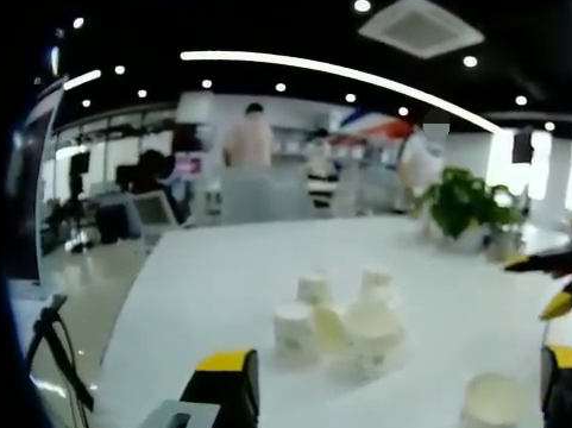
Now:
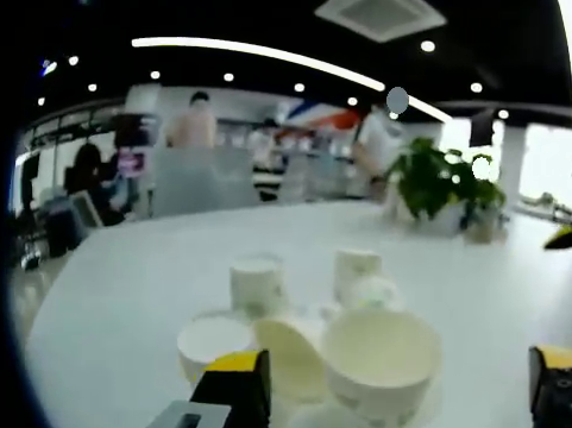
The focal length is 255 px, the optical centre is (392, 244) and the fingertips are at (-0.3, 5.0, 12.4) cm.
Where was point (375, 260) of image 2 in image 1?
[388, 279]
